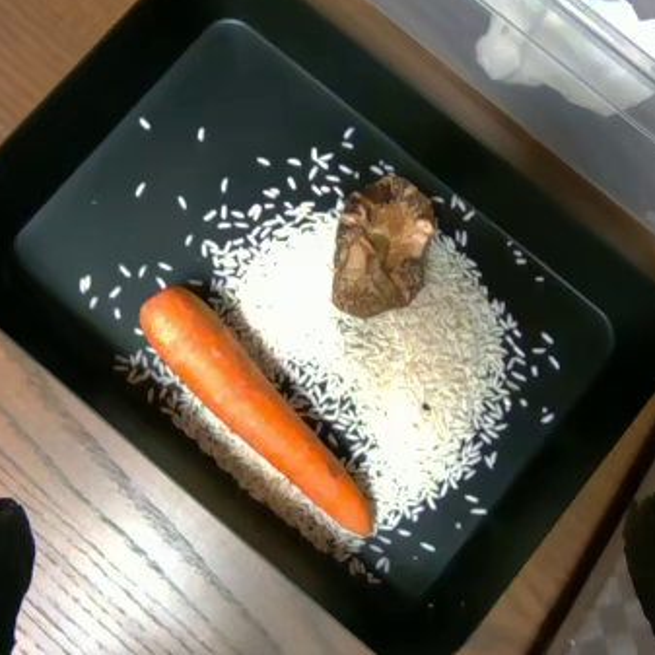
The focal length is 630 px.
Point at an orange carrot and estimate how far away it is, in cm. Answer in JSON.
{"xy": [195, 343], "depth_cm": 26.0}
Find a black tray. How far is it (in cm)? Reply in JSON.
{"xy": [220, 61], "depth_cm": 30.5}
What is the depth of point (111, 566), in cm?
27.9
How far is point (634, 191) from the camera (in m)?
0.283
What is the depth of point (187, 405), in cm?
28.4
